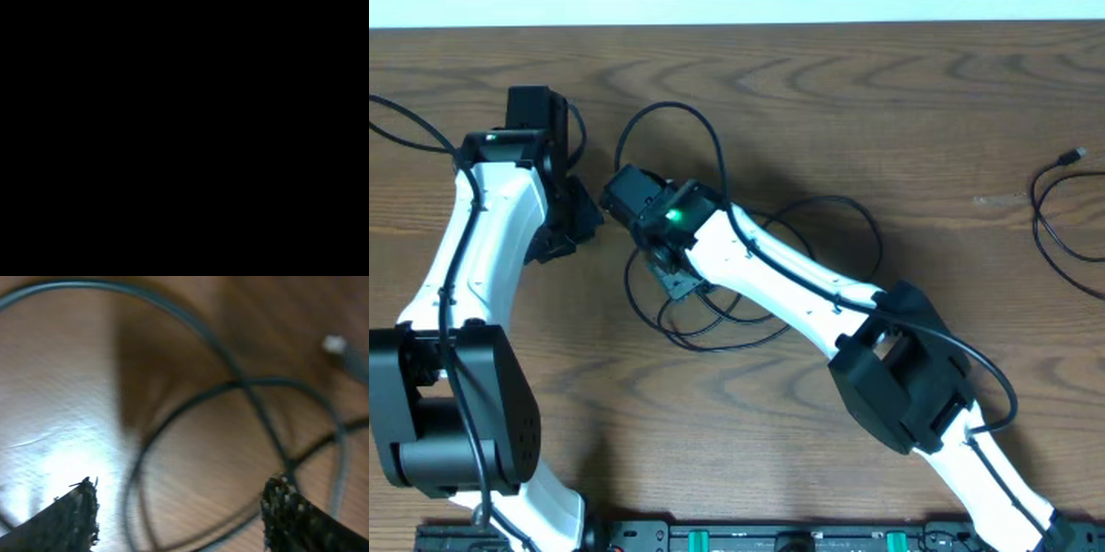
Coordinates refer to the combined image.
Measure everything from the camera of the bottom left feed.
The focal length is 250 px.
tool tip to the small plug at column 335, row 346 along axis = 0.067 meters.
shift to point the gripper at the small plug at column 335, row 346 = Right 0.087 meters; up 0.048 meters.
